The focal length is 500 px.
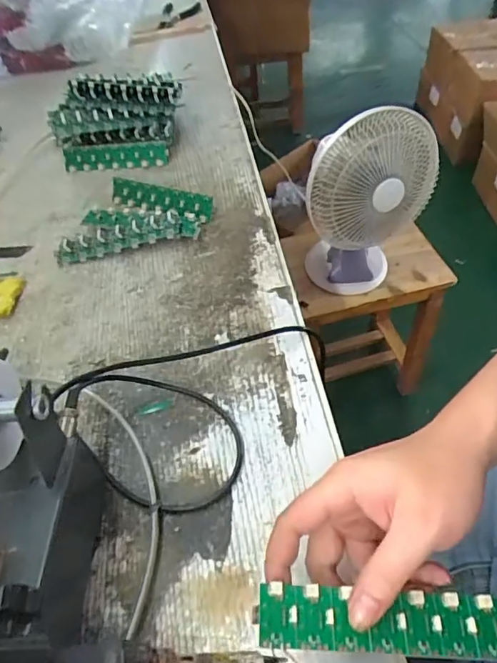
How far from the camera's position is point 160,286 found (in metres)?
0.51

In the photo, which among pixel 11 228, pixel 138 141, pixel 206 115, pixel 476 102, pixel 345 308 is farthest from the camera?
pixel 476 102

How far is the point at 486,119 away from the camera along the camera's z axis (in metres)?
1.45

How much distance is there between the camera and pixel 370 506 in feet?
0.92

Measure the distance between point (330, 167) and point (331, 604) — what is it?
59.0 cm

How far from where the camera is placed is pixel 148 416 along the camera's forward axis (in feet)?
1.35

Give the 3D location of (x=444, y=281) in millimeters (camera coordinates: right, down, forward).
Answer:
(356, -90, 906)

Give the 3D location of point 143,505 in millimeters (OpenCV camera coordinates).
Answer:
(-76, 126, 362)

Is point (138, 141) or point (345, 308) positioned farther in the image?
point (345, 308)

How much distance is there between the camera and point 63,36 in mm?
823

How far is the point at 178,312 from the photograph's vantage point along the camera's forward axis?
0.48 metres

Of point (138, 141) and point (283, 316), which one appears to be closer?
point (283, 316)

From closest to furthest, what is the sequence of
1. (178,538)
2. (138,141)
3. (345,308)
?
(178,538) < (138,141) < (345,308)

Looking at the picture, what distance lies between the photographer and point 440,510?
262 millimetres

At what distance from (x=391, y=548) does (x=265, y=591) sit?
7.2 centimetres

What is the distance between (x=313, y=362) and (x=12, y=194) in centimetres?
44.3

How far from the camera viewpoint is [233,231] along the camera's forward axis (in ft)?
1.79

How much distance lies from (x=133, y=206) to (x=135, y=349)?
8.27 inches

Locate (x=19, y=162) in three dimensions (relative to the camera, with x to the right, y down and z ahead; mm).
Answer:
(-306, -226, 667)

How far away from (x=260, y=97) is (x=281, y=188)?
89.4 cm

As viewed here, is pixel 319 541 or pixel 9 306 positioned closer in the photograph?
pixel 319 541

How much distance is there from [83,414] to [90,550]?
0.369ft

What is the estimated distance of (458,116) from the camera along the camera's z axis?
157.0 cm
